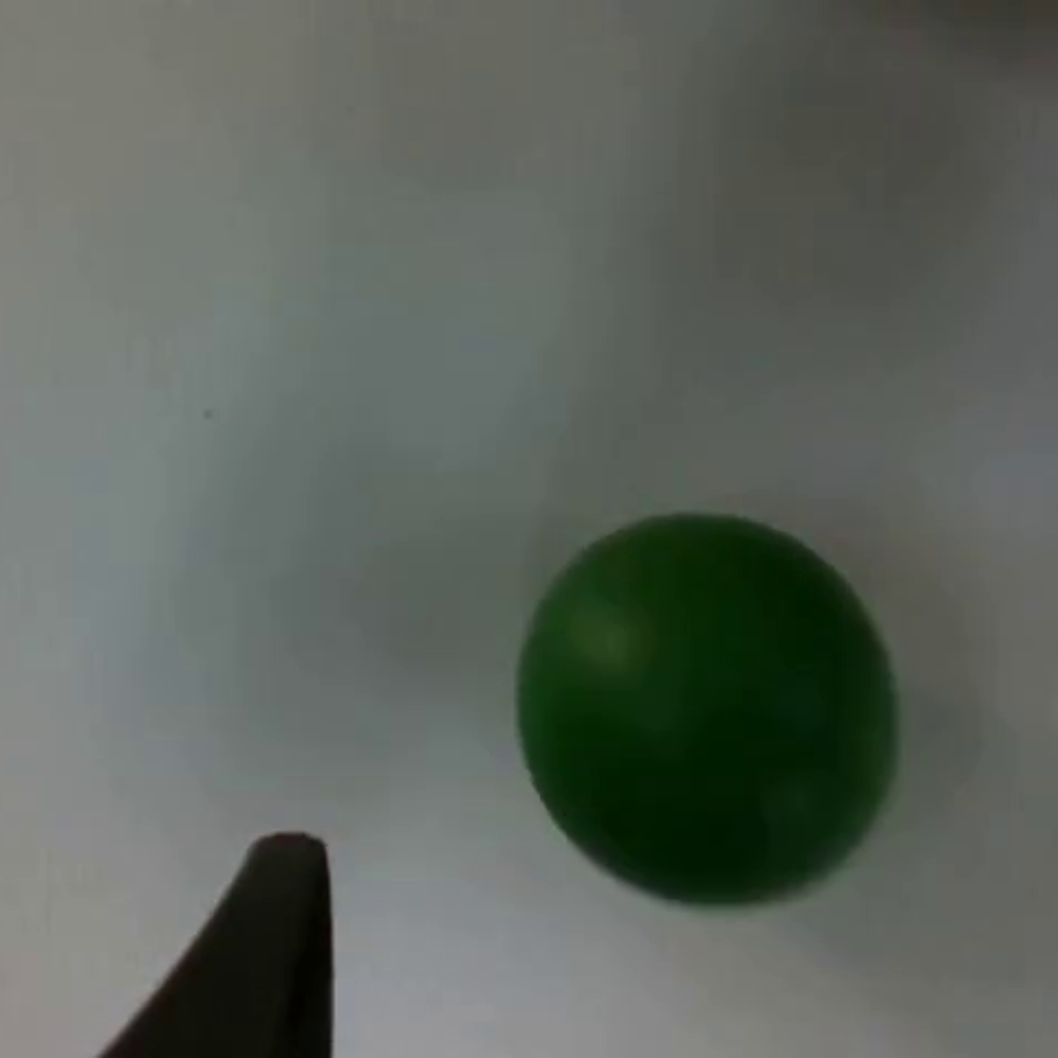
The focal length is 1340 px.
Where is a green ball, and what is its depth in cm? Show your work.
Location: (706, 688)
Endpoints: (707, 516), (707, 902)
Size in the image = 902 − 516 = 386 px
Actual size ≈ 4.3 cm
Depth = focal length × actual size / size in the image = 1340 × 4.3 / 386 = 14.9 cm
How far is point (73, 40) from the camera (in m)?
0.185
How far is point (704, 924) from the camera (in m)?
0.179
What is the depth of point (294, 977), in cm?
9.1
